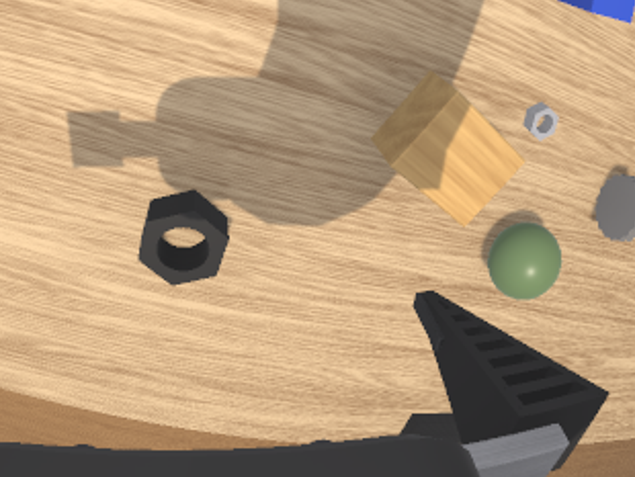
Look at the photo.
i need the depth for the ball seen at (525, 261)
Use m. 0.28 metres
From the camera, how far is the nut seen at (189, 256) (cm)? 27 centimetres
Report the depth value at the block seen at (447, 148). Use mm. 235 millimetres
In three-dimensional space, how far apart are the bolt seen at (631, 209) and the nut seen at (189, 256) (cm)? 25 centimetres
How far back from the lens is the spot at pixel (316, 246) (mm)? 289 millimetres
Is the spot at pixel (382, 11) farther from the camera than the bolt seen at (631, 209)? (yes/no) No
